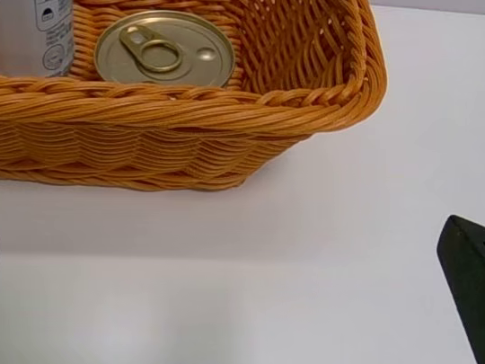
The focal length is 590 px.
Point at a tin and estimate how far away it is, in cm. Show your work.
Pixel: (162, 47)
Edge pixels: (96, 45), (234, 50)
Size in the image = sqrt((234 - 96)^2 + (50 - 45)^2) = 138 px
Physical size: about 6.7 cm
Distance from the camera = focal length * physical size / size in the image = 590 * 6.7 / 138 = 28.6 cm
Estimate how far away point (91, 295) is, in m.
0.27
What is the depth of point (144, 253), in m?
0.29
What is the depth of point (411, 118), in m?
0.36
